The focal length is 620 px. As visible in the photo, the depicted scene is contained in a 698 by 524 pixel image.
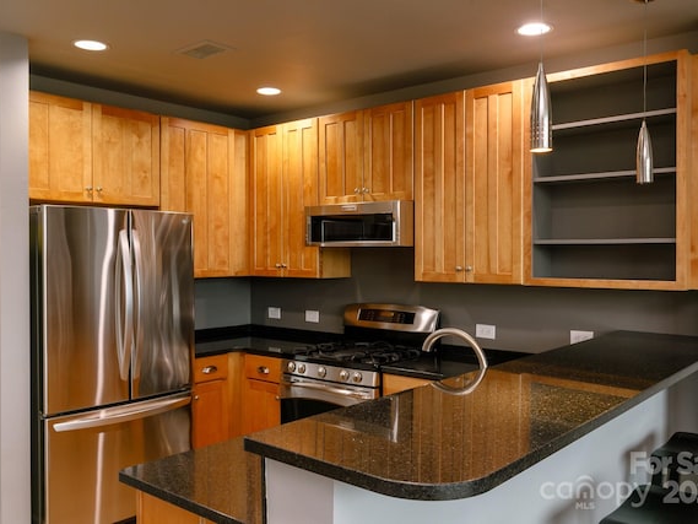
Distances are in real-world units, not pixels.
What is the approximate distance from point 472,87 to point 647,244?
1384 millimetres

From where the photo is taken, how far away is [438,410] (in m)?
1.74

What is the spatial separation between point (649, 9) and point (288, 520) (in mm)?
2547

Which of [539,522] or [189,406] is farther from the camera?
[189,406]

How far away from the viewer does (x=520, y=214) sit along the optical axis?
3203 mm

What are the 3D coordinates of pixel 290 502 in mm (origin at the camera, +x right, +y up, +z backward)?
(-129, -529, -1359)

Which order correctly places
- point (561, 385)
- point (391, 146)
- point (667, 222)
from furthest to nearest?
1. point (391, 146)
2. point (667, 222)
3. point (561, 385)

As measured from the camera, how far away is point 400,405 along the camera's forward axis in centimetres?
180

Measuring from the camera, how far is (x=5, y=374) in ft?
10.1

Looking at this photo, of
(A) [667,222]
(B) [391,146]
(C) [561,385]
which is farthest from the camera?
(B) [391,146]

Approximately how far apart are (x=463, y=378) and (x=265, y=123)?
3.26m

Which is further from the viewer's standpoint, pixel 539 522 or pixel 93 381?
pixel 93 381

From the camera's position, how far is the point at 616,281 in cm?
288

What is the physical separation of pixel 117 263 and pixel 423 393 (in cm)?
206

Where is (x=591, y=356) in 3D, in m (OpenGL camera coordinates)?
(1.03, -0.40, -2.57)

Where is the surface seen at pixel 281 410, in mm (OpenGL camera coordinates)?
(-429, -946, -3936)

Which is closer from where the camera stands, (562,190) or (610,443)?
(610,443)

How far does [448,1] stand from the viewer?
2.58 metres

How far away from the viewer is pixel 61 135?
3524 millimetres

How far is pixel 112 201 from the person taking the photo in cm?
379

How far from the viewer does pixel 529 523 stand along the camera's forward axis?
1.99 meters

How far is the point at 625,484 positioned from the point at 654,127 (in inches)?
68.6

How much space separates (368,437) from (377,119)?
2684mm
